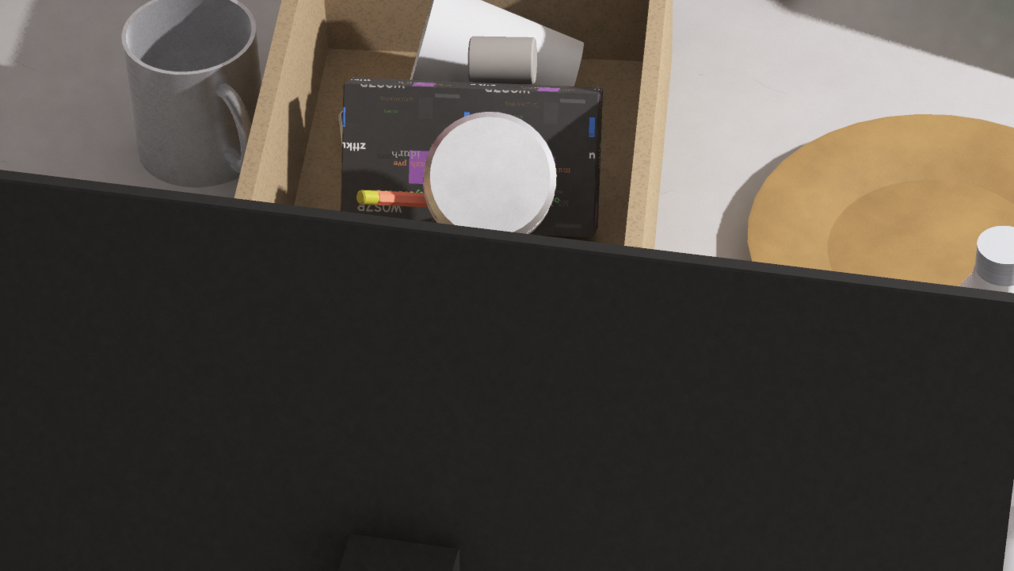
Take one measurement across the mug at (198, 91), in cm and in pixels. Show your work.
Real size ~ 9.0 cm
Edge pixels: (130, 98), (261, 85)
Size in pixels = sqrt((261 - 130)**2 + (98 - 85)**2) = 132 px
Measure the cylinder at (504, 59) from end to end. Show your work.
Real size ~ 4.6 cm
Edge pixels: (467, 59), (536, 60)
Size in pixels = sqrt((536 - 467)**2 + (60 - 59)**2) = 69 px
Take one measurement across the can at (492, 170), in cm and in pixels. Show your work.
Real size ~ 8.3 cm
Edge pixels: (425, 162), (555, 178)
Size in pixels = sqrt((555 - 425)**2 + (178 - 162)**2) = 131 px
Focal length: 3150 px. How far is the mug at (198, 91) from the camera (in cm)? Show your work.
Distance = focal length * real size / size in pixels = 3150 * 9.0 / 132 = 214.8 cm
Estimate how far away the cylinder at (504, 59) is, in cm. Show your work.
Distance = focal length * real size / size in pixels = 3150 * 4.6 / 69 = 210.0 cm
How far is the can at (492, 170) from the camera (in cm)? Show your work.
Distance = focal length * real size / size in pixels = 3150 * 8.3 / 131 = 199.6 cm
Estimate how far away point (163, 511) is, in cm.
158.5
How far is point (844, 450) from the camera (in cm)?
145.5
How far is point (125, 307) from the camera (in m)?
1.49
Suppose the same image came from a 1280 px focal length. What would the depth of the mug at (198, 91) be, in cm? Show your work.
Distance = focal length * real size / size in pixels = 1280 * 9.0 / 132 = 87.3 cm
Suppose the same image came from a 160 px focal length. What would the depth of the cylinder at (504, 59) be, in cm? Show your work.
Distance = focal length * real size / size in pixels = 160 * 4.6 / 69 = 10.7 cm
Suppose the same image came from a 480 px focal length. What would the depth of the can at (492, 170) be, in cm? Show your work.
Distance = focal length * real size / size in pixels = 480 * 8.3 / 131 = 30.4 cm
